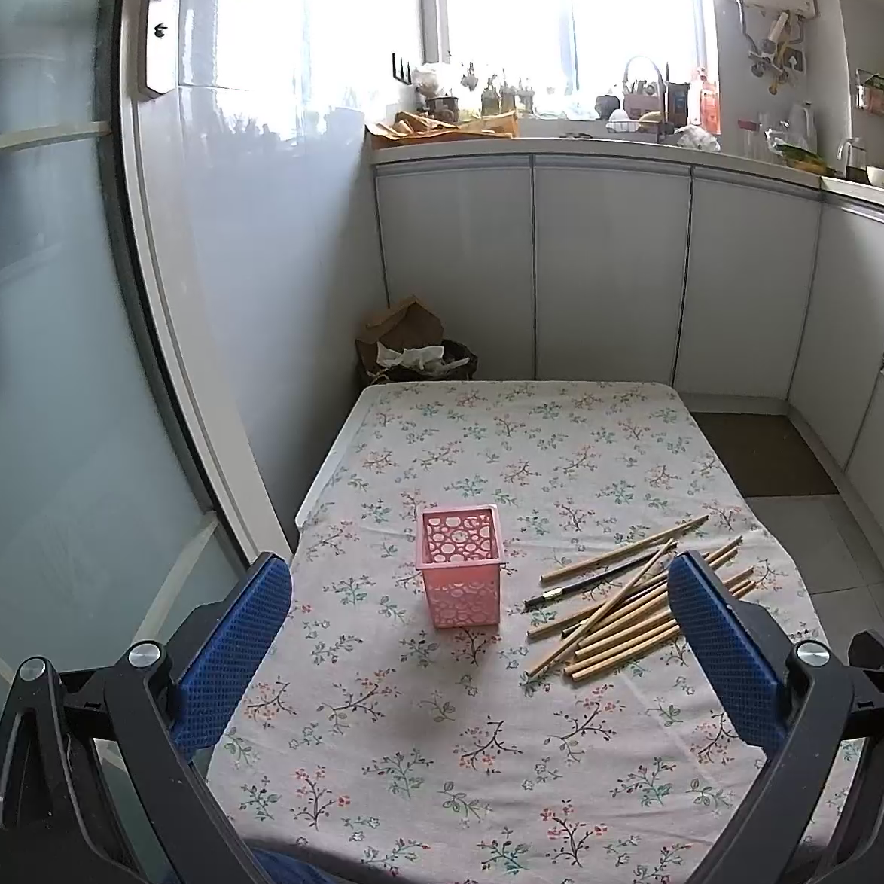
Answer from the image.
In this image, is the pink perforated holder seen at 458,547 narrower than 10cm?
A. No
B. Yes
B. Yes
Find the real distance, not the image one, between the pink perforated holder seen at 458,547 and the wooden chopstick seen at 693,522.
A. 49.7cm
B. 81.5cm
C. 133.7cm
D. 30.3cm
D. 30.3cm
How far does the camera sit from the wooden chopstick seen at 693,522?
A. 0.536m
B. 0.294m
A. 0.536m
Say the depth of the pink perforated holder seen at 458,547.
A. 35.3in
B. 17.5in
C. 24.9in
B. 17.5in
